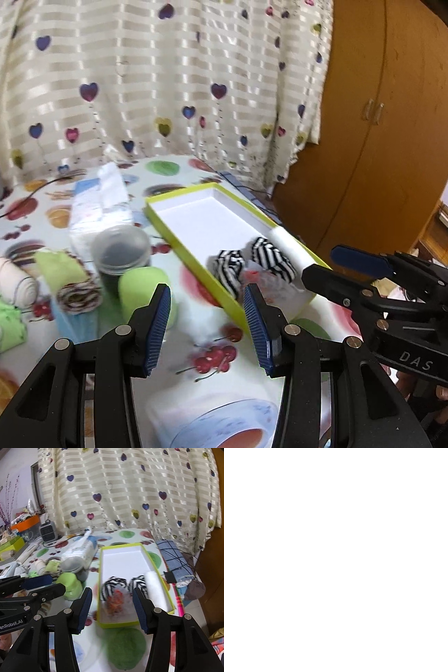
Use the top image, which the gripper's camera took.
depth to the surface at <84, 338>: 14.7 cm
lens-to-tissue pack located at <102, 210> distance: 22.8 cm
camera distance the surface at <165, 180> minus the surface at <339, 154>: -36.4 cm
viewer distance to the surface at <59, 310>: 15.1 cm
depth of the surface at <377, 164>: 68.8 cm
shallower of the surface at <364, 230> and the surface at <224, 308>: the surface at <224, 308>
